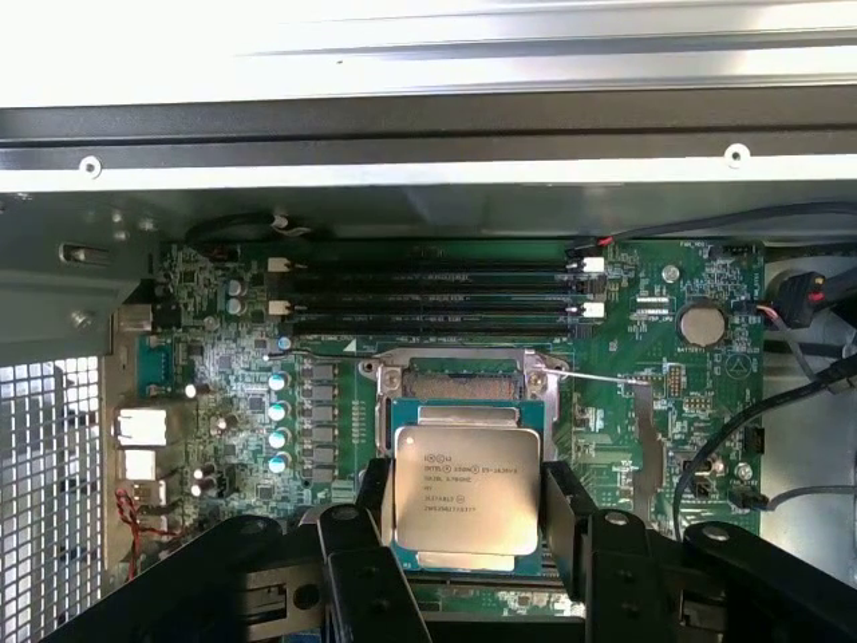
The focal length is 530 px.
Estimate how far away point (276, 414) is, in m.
0.260
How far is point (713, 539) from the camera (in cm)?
9.8
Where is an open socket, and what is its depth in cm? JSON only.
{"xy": [455, 383], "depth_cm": 25.5}
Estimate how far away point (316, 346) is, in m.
0.267
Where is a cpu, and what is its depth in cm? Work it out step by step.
Position in the image: (468, 492)
Endpoints: (460, 569), (465, 408)
Size in pixels = sqrt((465 - 460)^2 + (569 - 408)^2) = 161 px
Real size ≈ 4.3 cm
Depth = focal length * real size / size in pixels = 530 * 4.3 / 161 = 14.2 cm
